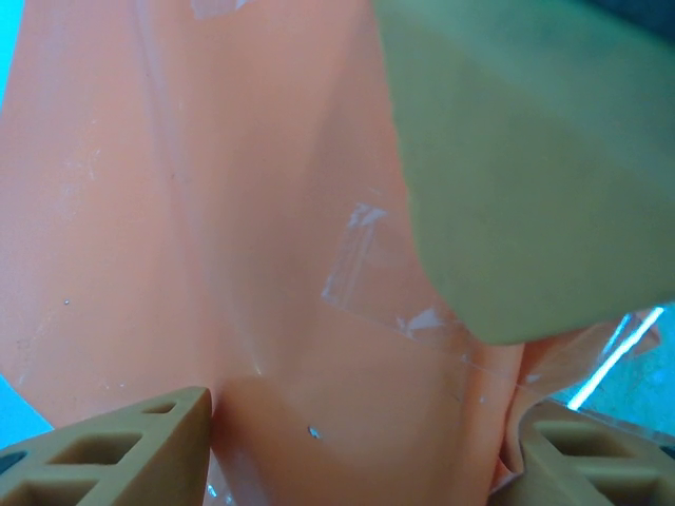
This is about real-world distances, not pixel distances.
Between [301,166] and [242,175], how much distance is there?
0.59 inches

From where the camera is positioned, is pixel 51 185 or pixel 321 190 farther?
pixel 51 185

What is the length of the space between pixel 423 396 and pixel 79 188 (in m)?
0.119

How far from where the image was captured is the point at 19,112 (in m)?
0.144

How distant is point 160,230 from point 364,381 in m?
0.066

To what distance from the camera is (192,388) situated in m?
0.088

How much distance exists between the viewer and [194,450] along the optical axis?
0.078 meters

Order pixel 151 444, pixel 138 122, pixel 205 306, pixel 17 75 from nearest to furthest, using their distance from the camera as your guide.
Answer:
pixel 151 444 < pixel 205 306 < pixel 138 122 < pixel 17 75

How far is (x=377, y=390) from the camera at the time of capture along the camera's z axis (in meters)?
0.074

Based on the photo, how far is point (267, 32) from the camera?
93 mm

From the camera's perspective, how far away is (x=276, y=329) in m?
0.083

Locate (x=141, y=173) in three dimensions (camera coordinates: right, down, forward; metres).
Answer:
(-0.053, -0.021, 0.114)

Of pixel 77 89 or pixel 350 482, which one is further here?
pixel 77 89

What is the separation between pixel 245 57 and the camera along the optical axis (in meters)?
0.095

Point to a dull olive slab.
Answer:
(527, 157)

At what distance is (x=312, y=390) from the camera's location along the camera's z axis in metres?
0.078

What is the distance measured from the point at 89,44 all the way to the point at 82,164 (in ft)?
0.130

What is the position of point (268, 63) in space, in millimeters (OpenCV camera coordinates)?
(-15, -42, 92)
